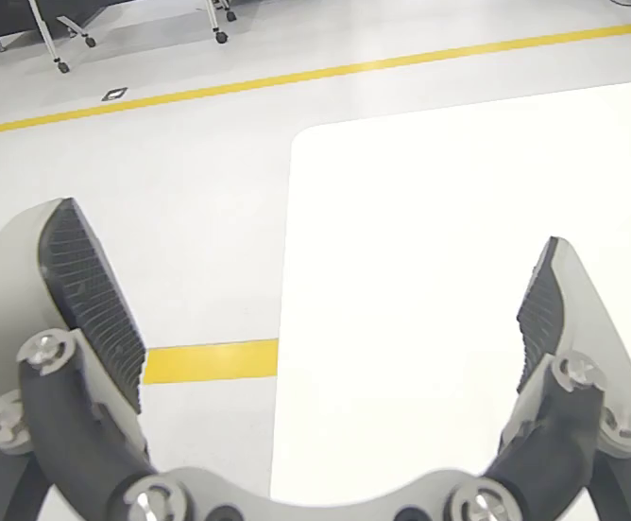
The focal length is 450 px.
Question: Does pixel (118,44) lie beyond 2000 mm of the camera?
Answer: Yes

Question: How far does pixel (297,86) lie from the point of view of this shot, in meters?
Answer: 1.929 m

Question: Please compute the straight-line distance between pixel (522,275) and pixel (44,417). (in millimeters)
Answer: 325 mm

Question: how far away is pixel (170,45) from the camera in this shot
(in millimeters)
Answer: 2505 mm

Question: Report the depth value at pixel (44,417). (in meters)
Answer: 0.078 m

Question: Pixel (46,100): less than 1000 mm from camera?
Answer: No

